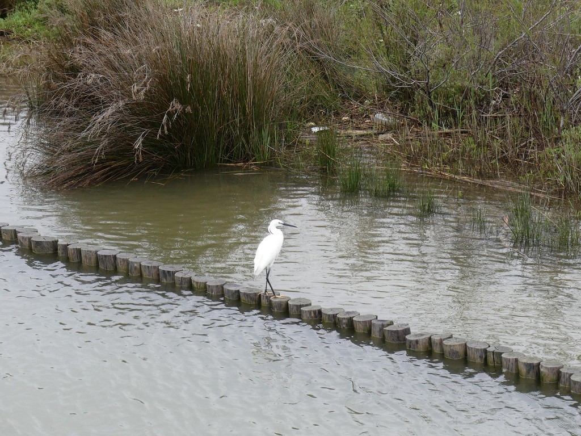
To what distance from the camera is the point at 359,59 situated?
2187 cm

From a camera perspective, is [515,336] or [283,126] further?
[283,126]

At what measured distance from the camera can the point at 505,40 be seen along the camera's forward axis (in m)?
18.6

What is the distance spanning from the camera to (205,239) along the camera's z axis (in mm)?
13172

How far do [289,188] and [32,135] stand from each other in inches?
151

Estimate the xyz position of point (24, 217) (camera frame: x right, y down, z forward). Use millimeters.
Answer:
(-2822, -3, 14336)

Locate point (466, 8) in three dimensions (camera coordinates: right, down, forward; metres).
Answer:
(2.49, -2.98, 19.20)

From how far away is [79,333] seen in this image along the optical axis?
9.48 m

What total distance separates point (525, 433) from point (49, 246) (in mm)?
6410

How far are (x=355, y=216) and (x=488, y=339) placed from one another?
5763 mm

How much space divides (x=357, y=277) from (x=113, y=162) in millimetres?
6740

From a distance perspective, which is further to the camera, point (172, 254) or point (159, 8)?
point (159, 8)

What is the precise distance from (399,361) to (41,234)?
550 centimetres

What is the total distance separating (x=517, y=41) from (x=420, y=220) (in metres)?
5.10

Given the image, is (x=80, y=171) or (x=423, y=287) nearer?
(x=423, y=287)

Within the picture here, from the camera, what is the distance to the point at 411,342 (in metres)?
8.84

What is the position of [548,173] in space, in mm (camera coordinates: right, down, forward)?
(3065, -528, 16047)

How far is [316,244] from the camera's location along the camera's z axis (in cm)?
1274

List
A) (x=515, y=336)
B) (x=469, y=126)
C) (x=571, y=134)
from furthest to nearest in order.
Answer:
(x=469, y=126) > (x=571, y=134) > (x=515, y=336)

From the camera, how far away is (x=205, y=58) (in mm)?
16672

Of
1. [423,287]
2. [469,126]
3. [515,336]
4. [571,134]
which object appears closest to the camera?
[515,336]

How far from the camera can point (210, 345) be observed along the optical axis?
9.10 meters

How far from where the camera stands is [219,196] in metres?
16.3
